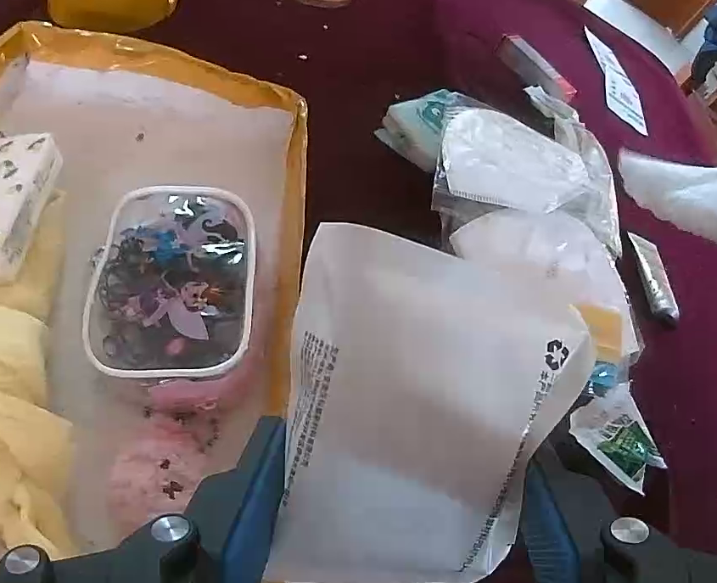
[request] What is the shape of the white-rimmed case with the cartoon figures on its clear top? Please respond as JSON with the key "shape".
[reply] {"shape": "rounded rectangle"}
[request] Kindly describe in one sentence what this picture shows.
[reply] A gripper holds a translucent white bag with printed text above a maroon surface, with an open box containing a clear-topped case on the left and assorted packets on the right.
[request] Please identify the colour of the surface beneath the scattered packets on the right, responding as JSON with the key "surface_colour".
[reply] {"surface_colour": "maroon"}
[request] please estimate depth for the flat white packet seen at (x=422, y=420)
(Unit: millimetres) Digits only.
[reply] 98
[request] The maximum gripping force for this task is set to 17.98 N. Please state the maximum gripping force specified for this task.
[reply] The maximum gripping force is 17.98 N.
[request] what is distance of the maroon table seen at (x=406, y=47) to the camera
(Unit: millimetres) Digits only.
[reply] 429
